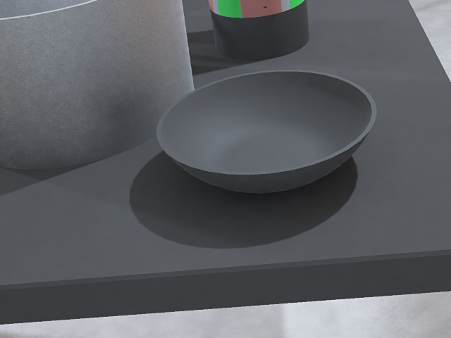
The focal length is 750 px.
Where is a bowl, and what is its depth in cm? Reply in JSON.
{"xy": [267, 129], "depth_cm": 54.4}
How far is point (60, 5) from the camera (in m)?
0.68
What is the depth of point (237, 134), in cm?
54.1
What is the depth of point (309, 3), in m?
0.77
